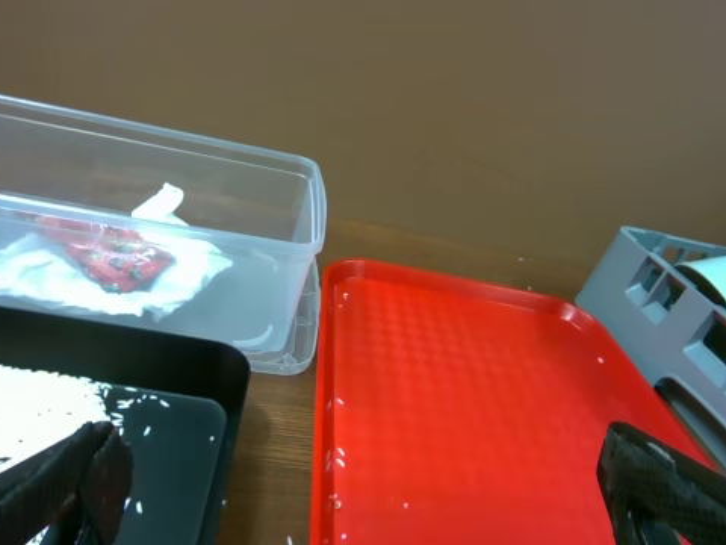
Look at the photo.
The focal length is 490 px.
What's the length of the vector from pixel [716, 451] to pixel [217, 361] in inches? About 15.7 inches
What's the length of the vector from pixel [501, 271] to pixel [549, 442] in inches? About 10.9 inches
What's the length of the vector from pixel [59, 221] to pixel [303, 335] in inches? About 7.2 inches
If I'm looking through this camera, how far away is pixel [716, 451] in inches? About 15.5 inches
